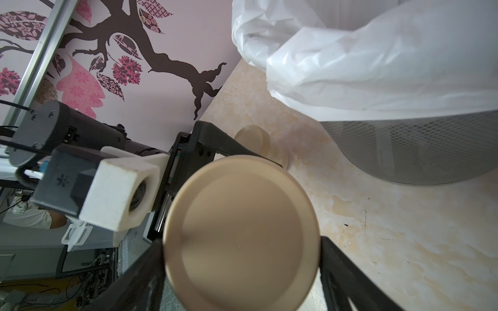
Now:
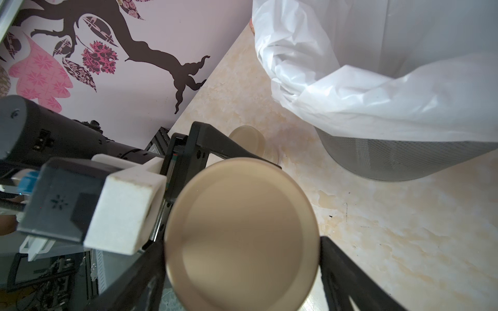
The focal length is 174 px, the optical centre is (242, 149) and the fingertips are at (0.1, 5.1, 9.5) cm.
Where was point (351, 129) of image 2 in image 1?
[331, 109]
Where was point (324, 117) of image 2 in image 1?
[298, 95]
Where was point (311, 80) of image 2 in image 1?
[273, 52]
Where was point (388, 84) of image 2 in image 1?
[346, 37]
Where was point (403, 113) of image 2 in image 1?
[365, 69]
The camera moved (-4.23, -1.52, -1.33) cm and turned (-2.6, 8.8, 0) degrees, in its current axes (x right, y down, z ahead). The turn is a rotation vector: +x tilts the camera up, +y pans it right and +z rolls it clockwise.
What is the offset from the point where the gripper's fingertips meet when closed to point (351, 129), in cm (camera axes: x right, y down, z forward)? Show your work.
In image 1: (331, 109)
Lens distortion: small
With the camera's turn undone = (331, 109) rotated by (2.6, -8.8, 0) degrees = (300, 103)
Disparity in x = 300 - 351 = -51 px
Pixels from centre = 300 - 242 = 58 px
Depth = (focal length * move right - pixels from centre * move ahead) / disparity = (174 * (-4.23) - 58 * (-1.33)) / (-51) = (-736.02 - (-77.14)) / (-51) = -658.88 / (-51) = 12.9 cm
Right of the camera = (x - centre x) * depth / focal length = (351 - 242) * 12.9 / 174 = 8.1 cm
Down from the camera = (y - centre y) * depth / focal length = (129 - 149) * 12.9 / 174 = -1.5 cm
Offset = (right, down, depth) - fingertips = (8.1, -1.5, 12.9) - (0.1, 5.1, 9.5) = (8.0, -6.6, 3.4) cm
Would the fingertips close on that exact spot? no
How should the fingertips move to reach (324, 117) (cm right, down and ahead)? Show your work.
In image 1: (298, 95)
Lens distortion: small
With the camera's turn undone = (298, 95) rotated by (2.6, -8.8, 0) degrees = (270, 88)
Disparity in x = 270 - 324 = -54 px
Pixels from centre = 270 - 242 = 28 px
Depth = (focal length * move right - pixels from centre * move ahead) / disparity = (174 * (-4.23) - 28 * (-1.33)) / (-54) = (-736.02 - (-37.24)) / (-54) = -698.78 / (-54) = 12.9 cm
Right of the camera = (x - centre x) * depth / focal length = (324 - 242) * 12.9 / 174 = 6.1 cm
Down from the camera = (y - centre y) * depth / focal length = (117 - 149) * 12.9 / 174 = -2.4 cm
Offset = (right, down, depth) - fingertips = (6.1, -2.4, 12.9) - (0.1, 5.1, 9.5) = (6.0, -7.5, 3.4) cm
Would the fingertips close on that exact spot? no
